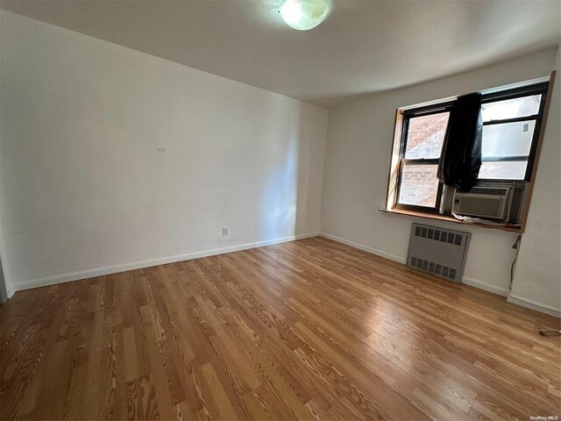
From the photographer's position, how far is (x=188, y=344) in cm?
153

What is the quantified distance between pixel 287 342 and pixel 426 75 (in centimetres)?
335

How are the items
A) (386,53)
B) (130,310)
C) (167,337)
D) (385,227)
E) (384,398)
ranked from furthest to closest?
(385,227) > (386,53) > (130,310) > (167,337) > (384,398)

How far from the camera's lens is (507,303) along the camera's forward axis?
2.23 m

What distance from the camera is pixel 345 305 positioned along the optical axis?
2074 mm

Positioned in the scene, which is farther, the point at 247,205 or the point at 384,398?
the point at 247,205

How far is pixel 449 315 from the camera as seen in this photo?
1.99 meters

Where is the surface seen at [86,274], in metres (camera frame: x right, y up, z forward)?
(-2.14, -0.71, 2.37)

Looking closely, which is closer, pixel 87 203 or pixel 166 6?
pixel 166 6

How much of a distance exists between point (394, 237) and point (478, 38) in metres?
2.38

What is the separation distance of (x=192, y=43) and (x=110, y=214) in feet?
6.70

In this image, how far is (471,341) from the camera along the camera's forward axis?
167 cm

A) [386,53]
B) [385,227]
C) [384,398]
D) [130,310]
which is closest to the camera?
[384,398]

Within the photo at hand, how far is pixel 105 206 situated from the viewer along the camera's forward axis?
239 cm

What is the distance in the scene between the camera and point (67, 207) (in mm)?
2213

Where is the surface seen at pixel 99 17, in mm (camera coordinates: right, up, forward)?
(-1583, 1683, 1875)

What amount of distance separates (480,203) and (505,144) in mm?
689

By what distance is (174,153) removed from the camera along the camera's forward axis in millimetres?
2725

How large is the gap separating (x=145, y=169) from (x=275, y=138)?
1.99m

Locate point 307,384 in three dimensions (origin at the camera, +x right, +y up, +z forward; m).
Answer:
(0.16, -1.02, 1.26)

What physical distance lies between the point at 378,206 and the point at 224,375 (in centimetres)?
310

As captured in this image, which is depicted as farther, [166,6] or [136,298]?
[136,298]

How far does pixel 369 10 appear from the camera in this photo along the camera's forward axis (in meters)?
1.65
